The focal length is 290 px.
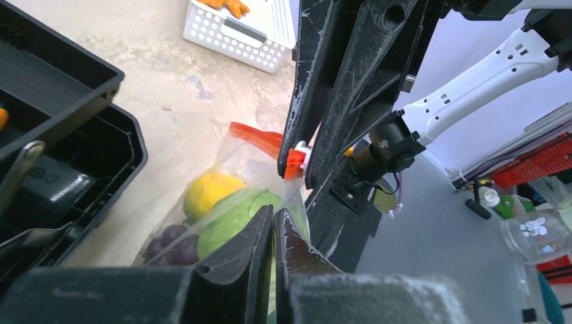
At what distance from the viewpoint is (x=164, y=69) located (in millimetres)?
479

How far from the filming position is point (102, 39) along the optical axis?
0.45 m

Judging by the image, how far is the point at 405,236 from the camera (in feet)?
1.81

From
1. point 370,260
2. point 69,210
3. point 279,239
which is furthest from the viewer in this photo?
point 370,260

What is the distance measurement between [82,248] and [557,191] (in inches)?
59.45

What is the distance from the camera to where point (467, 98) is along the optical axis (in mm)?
424

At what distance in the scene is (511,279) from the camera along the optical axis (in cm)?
66.1

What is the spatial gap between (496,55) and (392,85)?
1.150 ft

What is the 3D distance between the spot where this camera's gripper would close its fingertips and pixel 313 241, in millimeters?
310

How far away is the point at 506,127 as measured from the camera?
2.227 feet

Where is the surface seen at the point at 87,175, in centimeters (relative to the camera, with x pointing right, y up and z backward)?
(-20.3, -1.3, -29.0)

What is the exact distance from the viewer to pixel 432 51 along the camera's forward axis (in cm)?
67.9

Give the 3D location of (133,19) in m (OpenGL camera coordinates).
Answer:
(-0.274, 0.253, -0.506)

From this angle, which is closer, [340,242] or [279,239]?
[279,239]

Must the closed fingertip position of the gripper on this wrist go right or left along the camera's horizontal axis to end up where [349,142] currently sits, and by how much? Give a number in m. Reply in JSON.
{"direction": "right", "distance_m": 0.038}

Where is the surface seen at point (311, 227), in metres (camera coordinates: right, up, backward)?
(0.034, -0.099, -0.453)

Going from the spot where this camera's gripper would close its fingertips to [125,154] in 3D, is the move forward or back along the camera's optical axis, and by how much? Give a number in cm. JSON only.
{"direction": "forward", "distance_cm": 12.8}

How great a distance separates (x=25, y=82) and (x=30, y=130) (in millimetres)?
49

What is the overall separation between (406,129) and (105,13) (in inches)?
20.94

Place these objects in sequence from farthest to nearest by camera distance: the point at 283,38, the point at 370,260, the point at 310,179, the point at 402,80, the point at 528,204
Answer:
the point at 528,204, the point at 283,38, the point at 370,260, the point at 402,80, the point at 310,179

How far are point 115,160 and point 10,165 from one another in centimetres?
15.2

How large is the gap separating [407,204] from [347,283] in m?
0.63

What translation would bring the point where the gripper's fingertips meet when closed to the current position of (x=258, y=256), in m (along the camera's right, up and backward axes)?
(-0.002, -0.004, 0.060)

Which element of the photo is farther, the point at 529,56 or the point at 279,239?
the point at 529,56

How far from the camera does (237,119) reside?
50.5cm

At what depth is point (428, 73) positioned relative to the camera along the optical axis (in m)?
0.71
